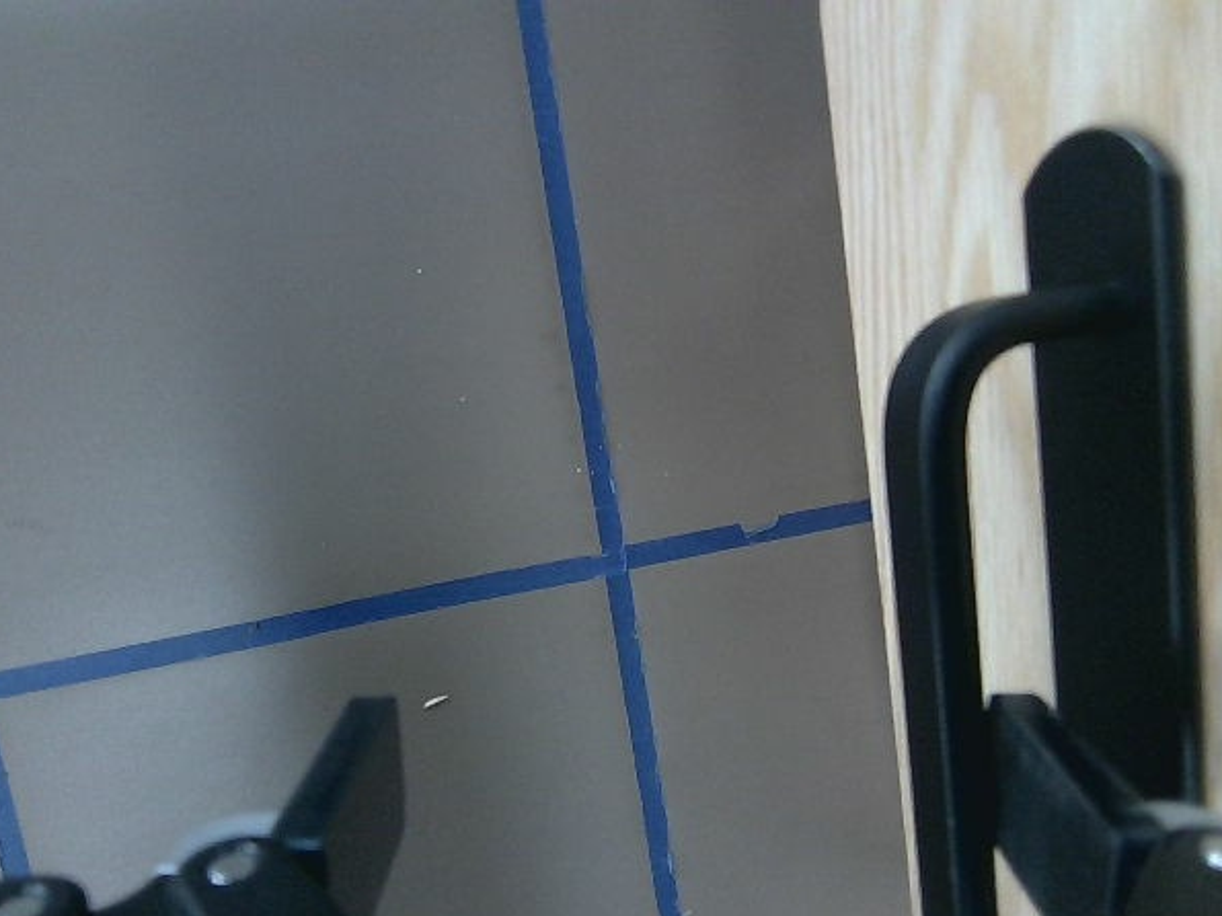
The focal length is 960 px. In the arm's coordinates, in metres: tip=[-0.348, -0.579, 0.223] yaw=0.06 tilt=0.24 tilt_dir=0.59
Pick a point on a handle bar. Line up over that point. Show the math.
Handle bar: at (931, 615)
Going straight down, the gripper lands at: (542, 544)
Offset right in the picture ≈ 0.029 m
Offset up in the picture ≈ 0.021 m (measured in the arm's xy plane; from this camera angle, the point appears below the landing spot)
Picture right, in the arm's axes = (cos(yaw), sin(yaw)) = (cos(0.06), sin(0.06)) = (0.998, 0.060)
Picture up, in the arm's axes = (-sin(yaw), cos(yaw)) = (-0.060, 0.998)
Move = offset right × picture right + offset up × picture up = 0.029 × (0.998, 0.060) + 0.021 × (-0.060, 0.998) = (0.028, 0.023) m
New position = tip + move = (-0.348, -0.579) + (0.028, 0.023) = (-0.320, -0.556) m
Length of the move = √(0.028² + 0.023²) = 0.036 m
Lined up before moving (within 0.02 m)? 0.036 ≥ 0.02, so no
